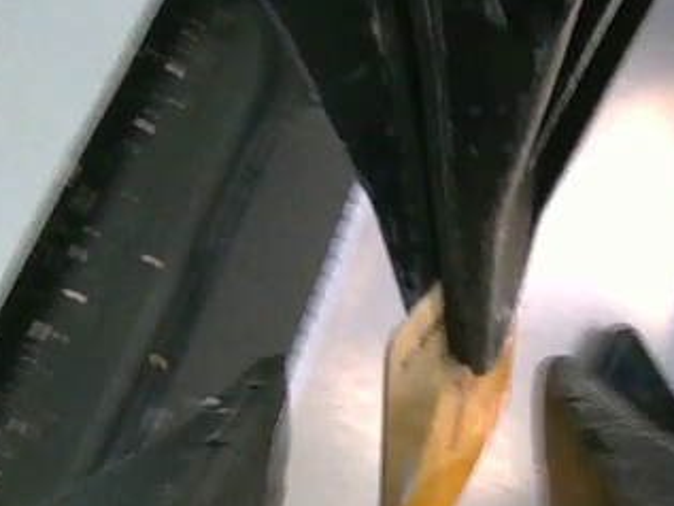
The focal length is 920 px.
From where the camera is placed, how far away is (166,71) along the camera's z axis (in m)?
0.438

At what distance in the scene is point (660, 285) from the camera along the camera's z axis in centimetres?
67.2

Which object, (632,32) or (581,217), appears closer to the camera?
(632,32)

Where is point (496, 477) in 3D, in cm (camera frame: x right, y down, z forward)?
(9.7, 13.6, 54.6)

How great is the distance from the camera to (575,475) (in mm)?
109

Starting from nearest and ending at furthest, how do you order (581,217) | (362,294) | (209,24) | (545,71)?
(545,71), (209,24), (362,294), (581,217)

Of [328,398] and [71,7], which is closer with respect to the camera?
[71,7]

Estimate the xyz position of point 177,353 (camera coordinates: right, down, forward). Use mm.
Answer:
(-71, 46, 425)

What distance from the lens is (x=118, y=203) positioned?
41.6 cm

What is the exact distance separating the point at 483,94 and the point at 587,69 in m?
0.048

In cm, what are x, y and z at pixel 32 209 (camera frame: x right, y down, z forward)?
(-12.6, -1.8, 39.5)

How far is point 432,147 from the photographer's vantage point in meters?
0.121

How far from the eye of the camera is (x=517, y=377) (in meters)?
0.565

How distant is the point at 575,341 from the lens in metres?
0.604

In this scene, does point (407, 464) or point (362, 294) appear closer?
point (407, 464)

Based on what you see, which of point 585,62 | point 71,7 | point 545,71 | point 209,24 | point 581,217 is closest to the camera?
point 545,71

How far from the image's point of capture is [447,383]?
15.2cm

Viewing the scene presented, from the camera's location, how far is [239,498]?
4.43 inches

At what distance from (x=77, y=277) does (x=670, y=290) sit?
459mm

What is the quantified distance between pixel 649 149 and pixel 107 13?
16.88 inches

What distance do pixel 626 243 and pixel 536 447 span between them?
17.3 cm

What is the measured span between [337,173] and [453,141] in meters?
0.376

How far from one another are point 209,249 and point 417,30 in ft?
1.120
